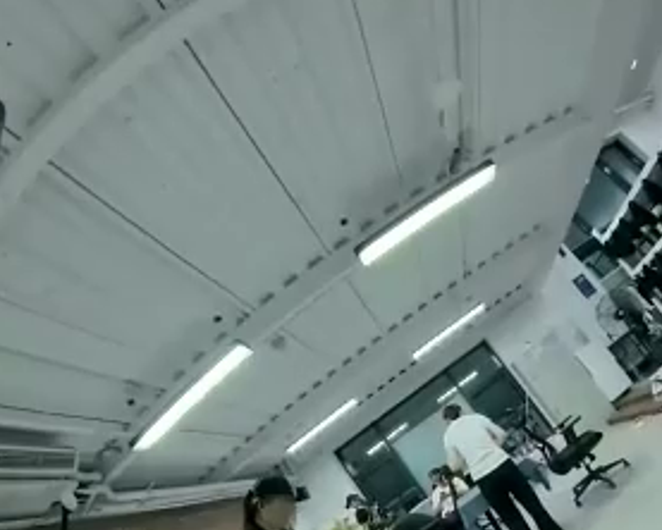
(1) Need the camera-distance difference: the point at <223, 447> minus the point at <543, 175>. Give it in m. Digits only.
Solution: 0.61
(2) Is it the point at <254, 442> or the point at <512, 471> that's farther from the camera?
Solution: point at <254, 442>
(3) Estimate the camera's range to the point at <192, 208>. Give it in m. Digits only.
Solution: 2.16
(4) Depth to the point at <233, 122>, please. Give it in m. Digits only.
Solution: 1.96
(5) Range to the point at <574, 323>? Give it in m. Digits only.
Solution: 4.02
